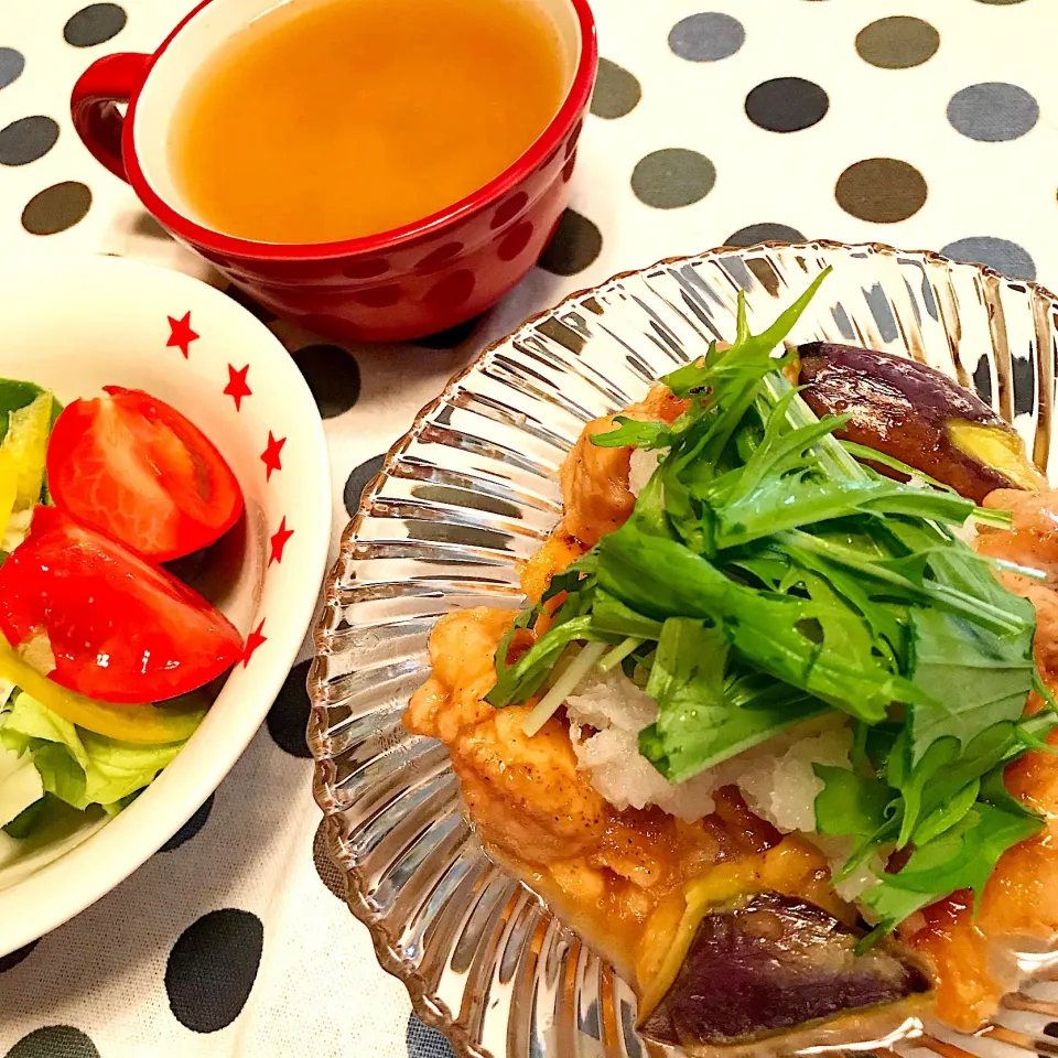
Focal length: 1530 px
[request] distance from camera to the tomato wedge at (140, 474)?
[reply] around 38.5 cm
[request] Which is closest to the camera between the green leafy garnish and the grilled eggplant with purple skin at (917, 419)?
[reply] the green leafy garnish
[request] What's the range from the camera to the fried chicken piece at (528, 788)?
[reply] around 30.0 cm
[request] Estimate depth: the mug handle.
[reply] around 43.8 cm
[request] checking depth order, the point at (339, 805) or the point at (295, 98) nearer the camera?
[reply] the point at (339, 805)
